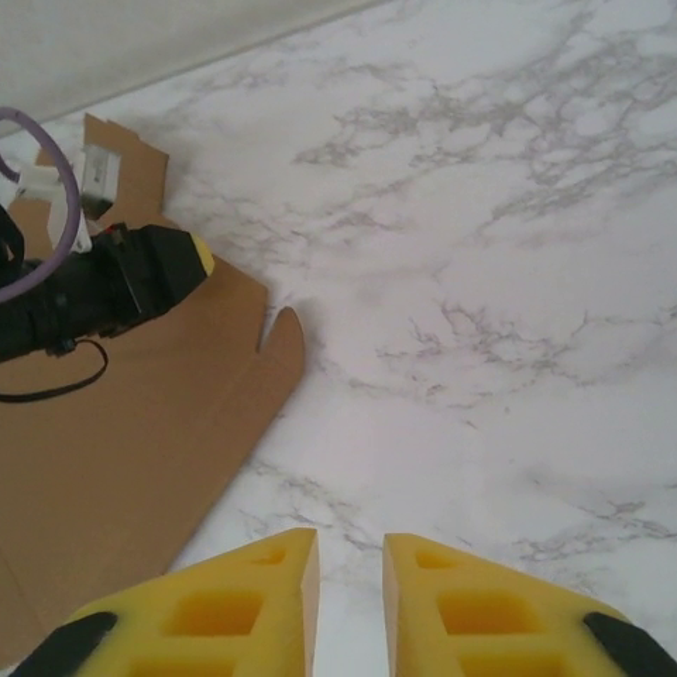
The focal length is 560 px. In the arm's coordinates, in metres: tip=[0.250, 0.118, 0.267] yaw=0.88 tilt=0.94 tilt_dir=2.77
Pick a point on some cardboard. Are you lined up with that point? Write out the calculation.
Cardboard: at (92, 483)
Where the gripper would land if it went straight down: (537, 592)
Gap right in the picture: about -0.341 m
Gap up in the picture: about 0.085 m
Picture right, in the arm's axes = (cos(yaw), sin(yaw)) = (cos(0.88), sin(0.88)) = (0.637, 0.771)
Picture up, in the arm's axes = (-sin(yaw), cos(yaw)) = (-0.771, 0.637)
Move = gap right * picture right + gap up * picture up = -0.341 * (0.637, 0.771) + 0.085 * (-0.771, 0.637) = (-0.283, -0.209) m
New position = tip + move = (0.250, 0.118) + (-0.283, -0.209) = (-0.033, -0.091) m
Length of the move = sqrt((-0.283)^2 + (-0.209)^2) = 0.352 m
Lined up (within 0.02 m)? 0.352 >= 0.02, so no
